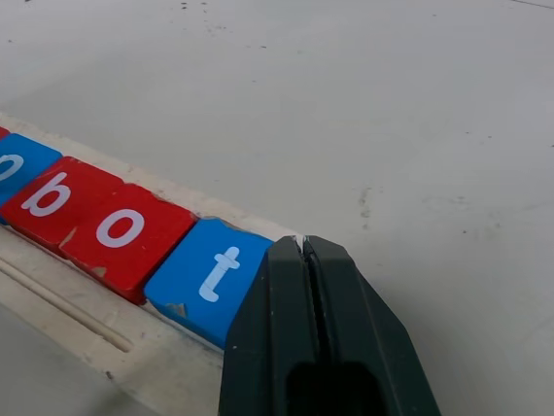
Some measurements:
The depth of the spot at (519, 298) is four inches.
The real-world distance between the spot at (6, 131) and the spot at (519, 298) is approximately seven inches.
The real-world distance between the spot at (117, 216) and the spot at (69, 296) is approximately one inch.
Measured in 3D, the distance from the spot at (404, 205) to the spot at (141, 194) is three inches.
